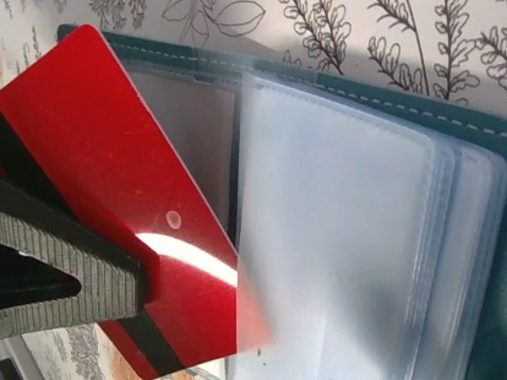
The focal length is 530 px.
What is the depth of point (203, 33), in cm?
14.4
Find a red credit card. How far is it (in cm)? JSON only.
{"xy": [66, 134], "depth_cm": 12.5}
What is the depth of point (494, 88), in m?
0.087
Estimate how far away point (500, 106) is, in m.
0.086
